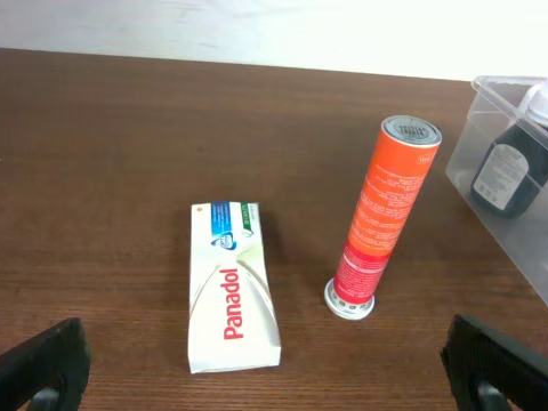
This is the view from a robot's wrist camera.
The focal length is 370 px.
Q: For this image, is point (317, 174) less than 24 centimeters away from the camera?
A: No.
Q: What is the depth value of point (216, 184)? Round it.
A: Maybe 35 centimeters.
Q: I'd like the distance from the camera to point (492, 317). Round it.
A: The camera is 26 centimeters from point (492, 317).
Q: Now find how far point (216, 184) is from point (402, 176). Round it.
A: They're about 21 centimeters apart.
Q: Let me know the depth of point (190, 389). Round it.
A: It's 21 centimeters away.
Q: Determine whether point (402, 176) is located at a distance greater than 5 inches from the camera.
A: Yes.
